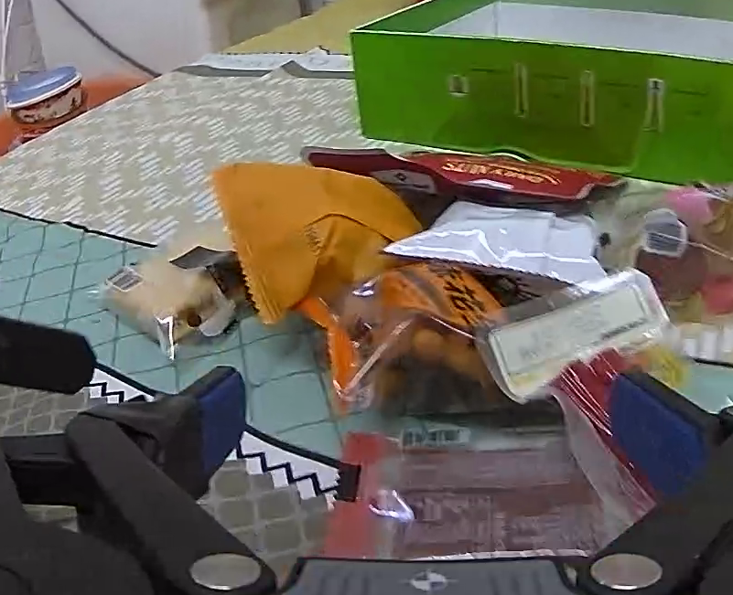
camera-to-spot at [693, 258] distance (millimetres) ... 222
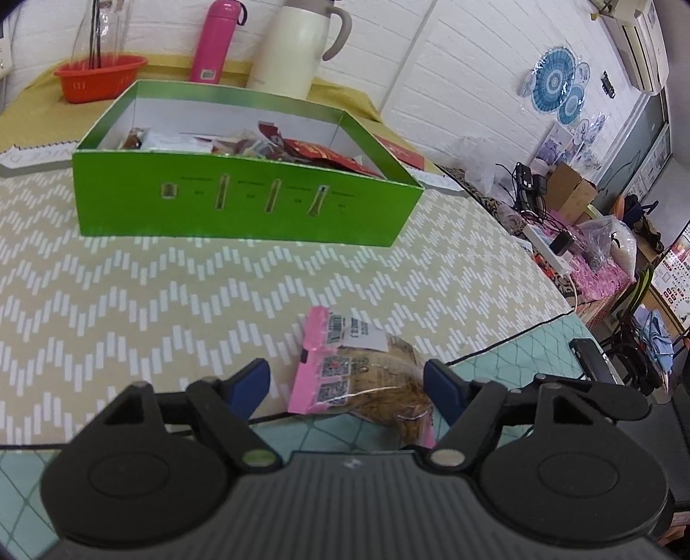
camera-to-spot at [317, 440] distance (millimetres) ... 154
